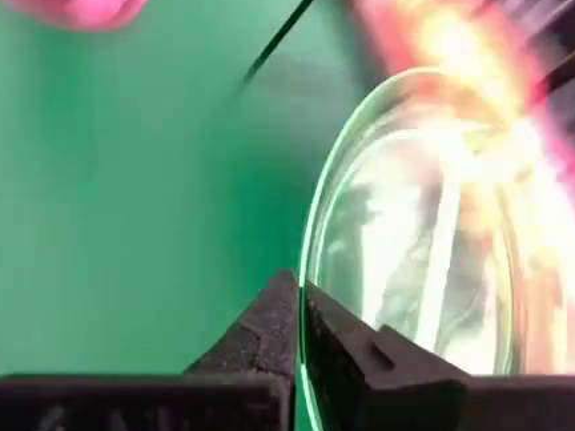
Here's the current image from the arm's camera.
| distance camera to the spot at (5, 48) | 11 inches |
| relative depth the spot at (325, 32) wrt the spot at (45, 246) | 12 inches |
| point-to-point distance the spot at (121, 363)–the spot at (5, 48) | 9 inches |
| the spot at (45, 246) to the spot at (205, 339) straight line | 5 inches |
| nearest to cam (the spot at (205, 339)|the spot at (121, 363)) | The spot at (121, 363) |
